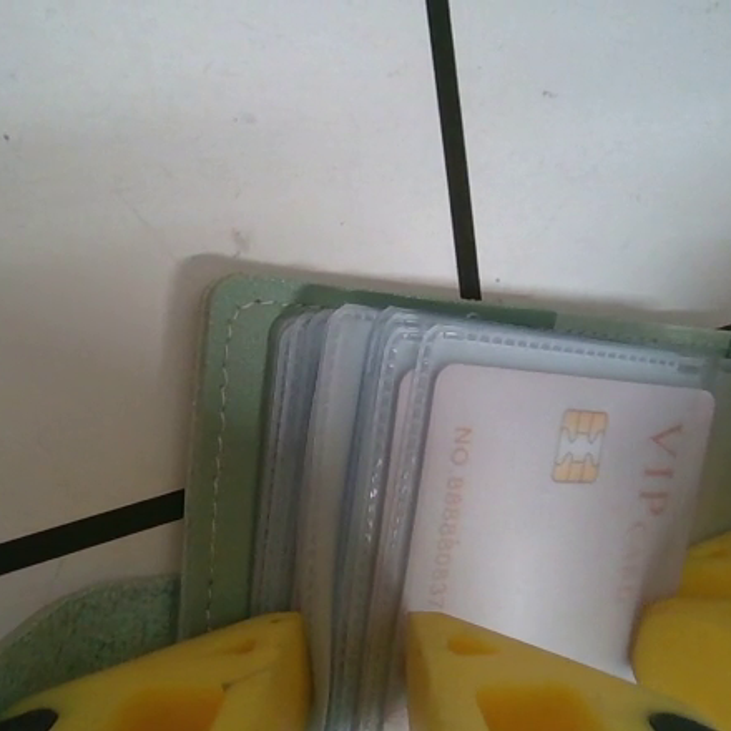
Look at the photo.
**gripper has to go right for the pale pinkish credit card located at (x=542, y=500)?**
Yes.

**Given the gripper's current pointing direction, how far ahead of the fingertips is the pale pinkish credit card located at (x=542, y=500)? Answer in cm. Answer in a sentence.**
Only counting the approach direction, the pale pinkish credit card located at (x=542, y=500) is forward of the fingertip plane by 1.3 cm.

